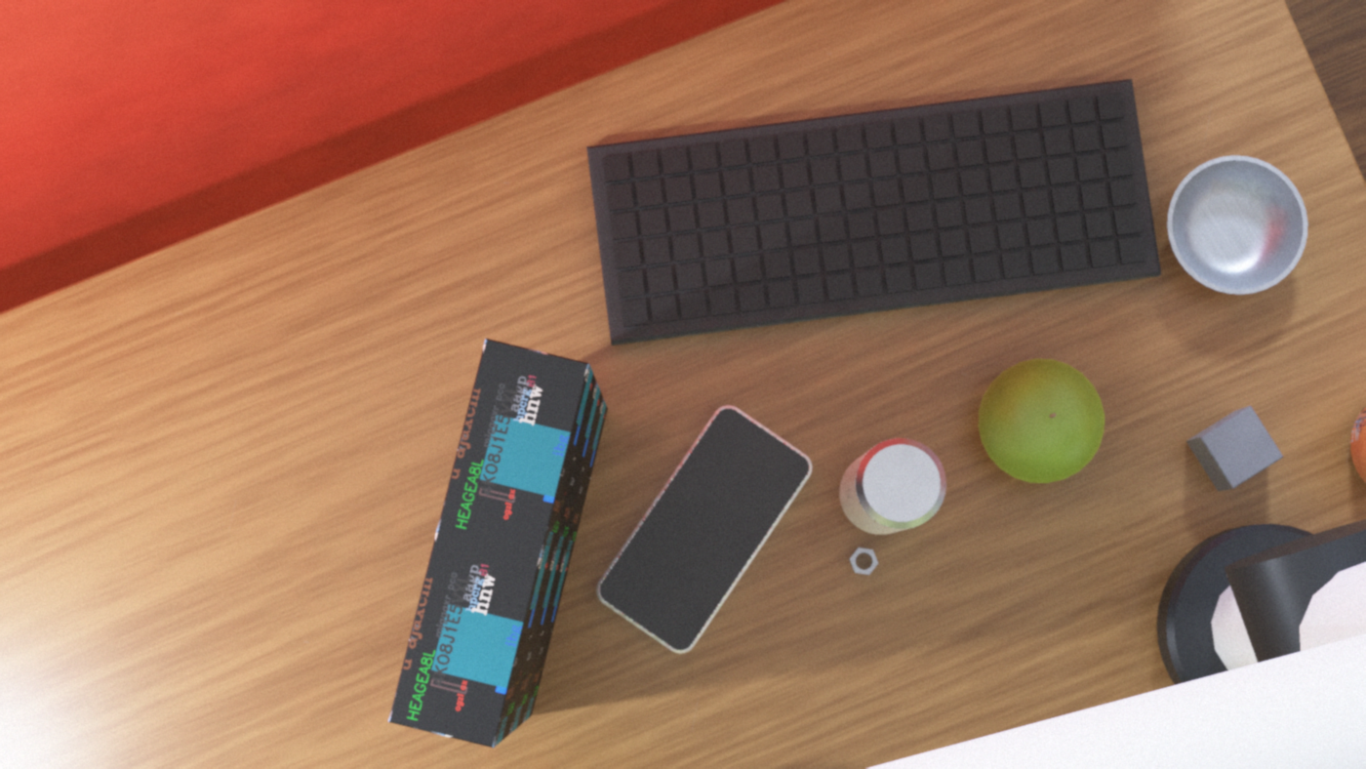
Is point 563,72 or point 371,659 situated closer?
point 371,659

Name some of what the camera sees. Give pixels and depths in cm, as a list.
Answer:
- phone (703, 529): 134.8 cm
- bowl (1237, 224): 137.2 cm

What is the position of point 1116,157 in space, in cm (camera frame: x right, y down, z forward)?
(28.0, -14.7, 136.3)

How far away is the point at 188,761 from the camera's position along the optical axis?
1342 millimetres

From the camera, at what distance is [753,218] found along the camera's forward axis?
135.9 centimetres

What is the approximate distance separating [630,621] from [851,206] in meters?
0.302

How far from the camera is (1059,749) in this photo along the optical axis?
818mm

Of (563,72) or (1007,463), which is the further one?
(563,72)

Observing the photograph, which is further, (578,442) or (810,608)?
(810,608)

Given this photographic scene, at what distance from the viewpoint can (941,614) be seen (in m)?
1.351

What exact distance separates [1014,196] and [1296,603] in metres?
0.347

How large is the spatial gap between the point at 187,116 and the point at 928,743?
620 millimetres

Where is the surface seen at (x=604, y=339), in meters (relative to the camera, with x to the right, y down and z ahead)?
(-0.051, -0.029, 1.368)

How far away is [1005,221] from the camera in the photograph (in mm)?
1362

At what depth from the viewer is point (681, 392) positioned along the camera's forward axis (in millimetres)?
1365

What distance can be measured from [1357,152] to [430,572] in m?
1.568

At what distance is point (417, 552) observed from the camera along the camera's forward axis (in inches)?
53.34

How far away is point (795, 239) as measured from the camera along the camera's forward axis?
135.8 centimetres
